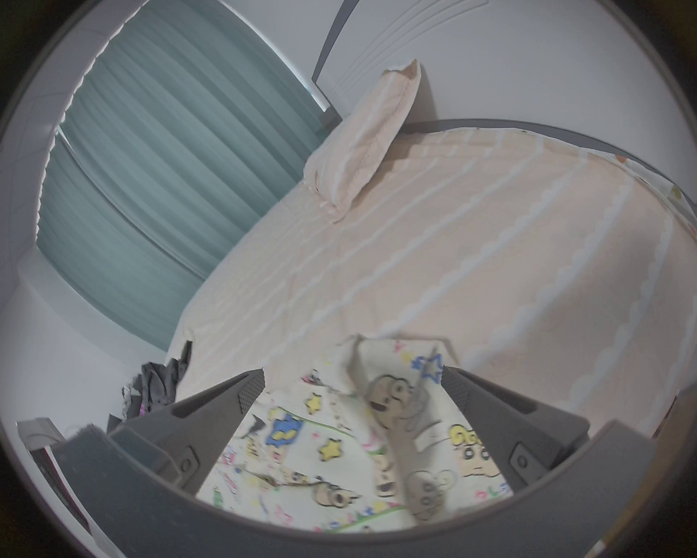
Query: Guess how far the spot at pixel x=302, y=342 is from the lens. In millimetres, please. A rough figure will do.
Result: 259 millimeters
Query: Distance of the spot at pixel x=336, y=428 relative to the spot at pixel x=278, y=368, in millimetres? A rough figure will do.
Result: 149 millimeters
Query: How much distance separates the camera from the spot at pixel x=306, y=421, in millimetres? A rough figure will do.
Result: 161 millimeters
